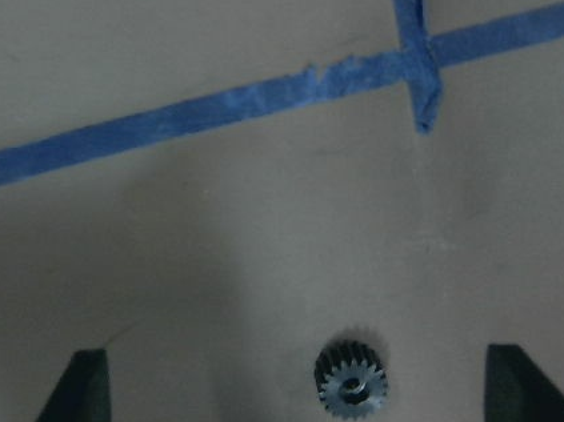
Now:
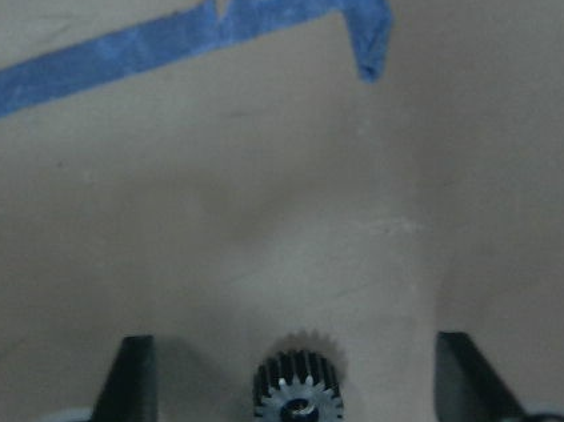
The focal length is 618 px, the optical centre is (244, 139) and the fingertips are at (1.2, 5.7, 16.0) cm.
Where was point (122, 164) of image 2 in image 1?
[232, 186]
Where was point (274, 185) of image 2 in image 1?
[344, 209]
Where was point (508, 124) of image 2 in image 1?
[523, 171]
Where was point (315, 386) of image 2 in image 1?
[368, 368]
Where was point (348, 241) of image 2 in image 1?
[398, 255]
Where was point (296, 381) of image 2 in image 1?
[354, 363]
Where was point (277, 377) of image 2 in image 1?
[338, 360]
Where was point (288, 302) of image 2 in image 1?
[347, 302]
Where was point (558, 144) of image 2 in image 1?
[558, 188]
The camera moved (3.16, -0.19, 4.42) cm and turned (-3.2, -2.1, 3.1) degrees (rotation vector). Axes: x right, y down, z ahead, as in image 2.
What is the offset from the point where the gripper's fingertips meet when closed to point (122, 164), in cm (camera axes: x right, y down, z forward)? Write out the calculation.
Match in image 1: (232, 186)
Lens distortion: small
Corrected for the turn = (232, 186) rotated by (3.2, 2.1, -3.1) degrees = (256, 151)
Parallax in x = 256 - 122 = 134 px
Pixels from centre = 256 - 244 = 12 px
Depth = (focal length * move right - pixels from centre * move ahead) / parallax = (618 * 3.16 - 12 * 4.42) / 134 = (1952.88 - 53.04) / 134 = 1899.84 / 134 = 14.2 cm
Right of the camera = (x - centre x) * depth / focal length = (122 - 244) * 14.2 / 618 = -2.8 cm
Down from the camera = (y - centre y) * depth / focal length = (164 - 139) * 14.2 / 618 = 0.6 cm
From the fingertips = (right, down, depth) - fingertips = (-2.8, 0.6, 14.2) - (1.2, 5.7, 16.0) = (-4.0, -5.1, -1.8) cm
If I closed now, would that point be between the fingertips? no
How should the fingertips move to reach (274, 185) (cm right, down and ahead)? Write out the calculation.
Match in image 1: (344, 209)
Lens distortion: small
Corrected for the turn = (344, 209) rotated by (3.2, 2.1, -3.1) degrees = (370, 168)
Parallax in x = 370 - 274 = 96 px
Pixels from centre = 370 - 244 = 126 px
Depth = (focal length * move right - pixels from centre * move ahead) / parallax = (618 * 3.16 - 126 * 4.42) / 96 = (1952.88 - 556.92) / 96 = 1395.96 / 96 = 14.5 cm
Right of the camera = (x - centre x) * depth / focal length = (274 - 244) * 14.5 / 618 = 0.7 cm
Down from the camera = (y - centre y) * depth / focal length = (185 - 139) * 14.5 / 618 = 1.1 cm
From the fingertips = (right, down, depth) - fingertips = (0.7, 1.1, 14.5) - (1.2, 5.7, 16.0) = (-0.5, -4.6, -1.5) cm
If I closed now, would that point be between the fingertips? no
